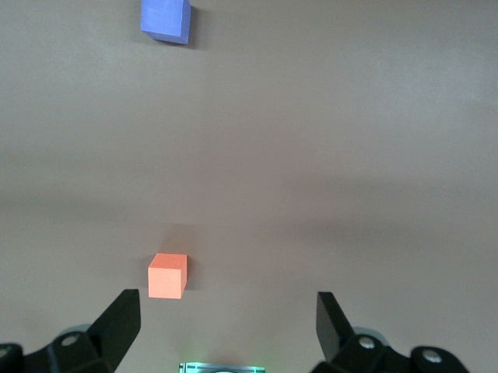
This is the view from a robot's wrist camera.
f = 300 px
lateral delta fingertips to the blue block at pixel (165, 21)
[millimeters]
left by 112
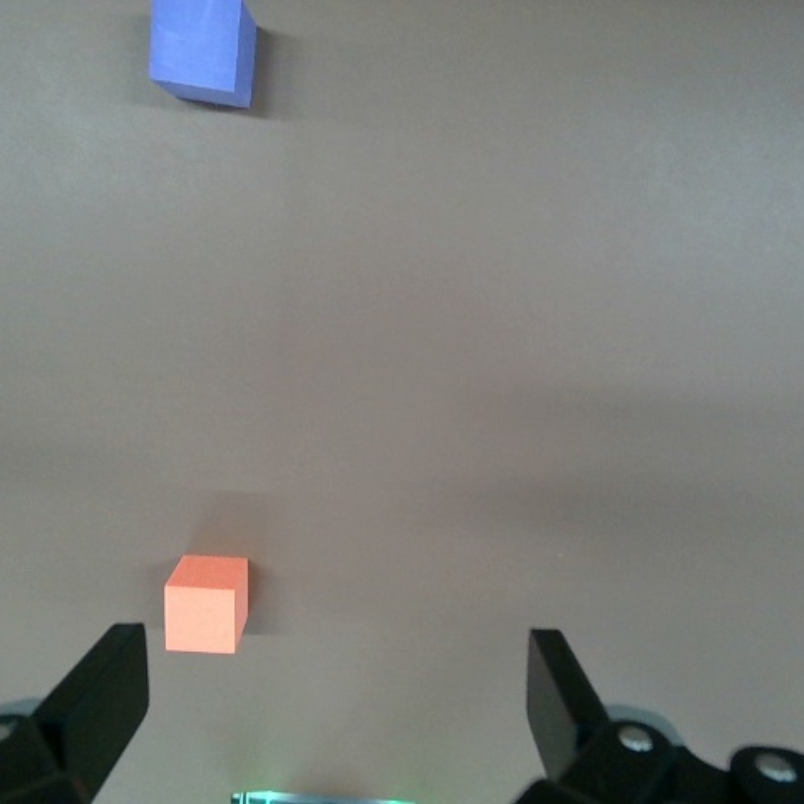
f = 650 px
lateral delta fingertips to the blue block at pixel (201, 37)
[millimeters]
left by 112
